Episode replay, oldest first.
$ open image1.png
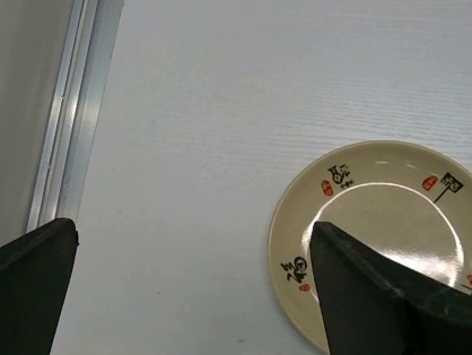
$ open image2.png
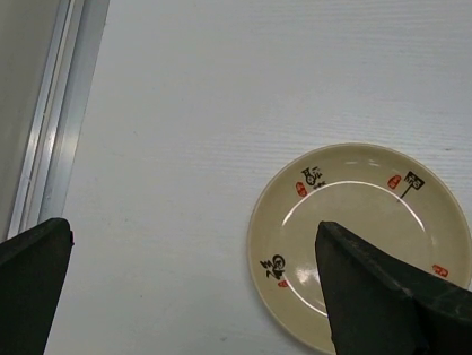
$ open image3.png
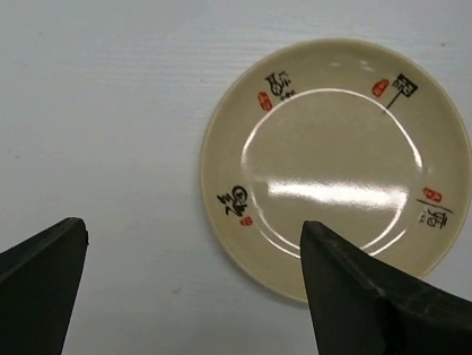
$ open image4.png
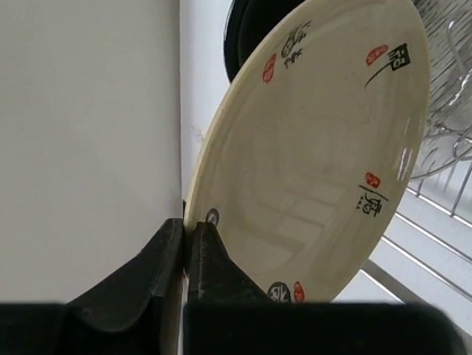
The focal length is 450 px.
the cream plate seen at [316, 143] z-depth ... 18.1 centimeters
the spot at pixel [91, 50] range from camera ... 57.0 centimeters
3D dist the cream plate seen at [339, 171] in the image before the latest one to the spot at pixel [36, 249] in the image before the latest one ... 19.4 centimeters
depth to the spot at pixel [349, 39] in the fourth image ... 16.2 centimeters
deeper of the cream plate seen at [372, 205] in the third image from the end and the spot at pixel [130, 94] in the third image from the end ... The spot at pixel [130, 94] in the third image from the end
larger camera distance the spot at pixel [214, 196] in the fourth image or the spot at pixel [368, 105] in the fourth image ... The spot at pixel [368, 105] in the fourth image
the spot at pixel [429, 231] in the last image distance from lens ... 40.1 centimeters
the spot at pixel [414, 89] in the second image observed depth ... 35.6 centimeters
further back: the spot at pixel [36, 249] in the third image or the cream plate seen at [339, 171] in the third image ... The cream plate seen at [339, 171] in the third image
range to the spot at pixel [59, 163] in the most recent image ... 61.4 centimeters
